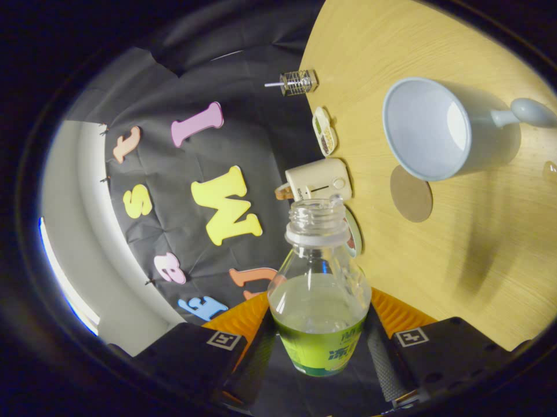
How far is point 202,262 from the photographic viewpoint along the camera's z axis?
0.899 m

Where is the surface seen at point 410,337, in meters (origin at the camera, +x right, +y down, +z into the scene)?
(0.052, 0.066, 0.046)

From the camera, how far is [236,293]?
0.939 metres

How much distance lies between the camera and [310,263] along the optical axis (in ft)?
0.295

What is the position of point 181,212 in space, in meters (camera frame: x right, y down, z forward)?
(-0.490, 0.018, 0.843)

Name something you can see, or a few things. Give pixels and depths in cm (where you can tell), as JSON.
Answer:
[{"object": "round brown coaster", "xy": [411, 194]}, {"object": "wooden table", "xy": [466, 260]}, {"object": "cream appliance", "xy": [320, 179], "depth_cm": 45.4}, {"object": "clear plastic bottle", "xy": [318, 289]}, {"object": "pale blue cup", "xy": [437, 131]}, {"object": "small oval dish", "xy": [324, 131]}]

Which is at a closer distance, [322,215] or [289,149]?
[322,215]

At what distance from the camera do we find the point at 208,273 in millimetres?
915

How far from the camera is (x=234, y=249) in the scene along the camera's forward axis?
2.838 ft

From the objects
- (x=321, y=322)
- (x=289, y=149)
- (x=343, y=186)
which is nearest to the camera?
(x=321, y=322)

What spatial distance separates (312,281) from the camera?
87mm

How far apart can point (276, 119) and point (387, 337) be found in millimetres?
838

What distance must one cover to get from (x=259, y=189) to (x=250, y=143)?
22.9 centimetres

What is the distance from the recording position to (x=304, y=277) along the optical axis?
89 millimetres

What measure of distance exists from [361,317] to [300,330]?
3.6cm

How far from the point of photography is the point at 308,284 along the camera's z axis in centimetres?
8.7

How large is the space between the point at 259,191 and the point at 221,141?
31.5cm

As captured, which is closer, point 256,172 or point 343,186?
point 343,186
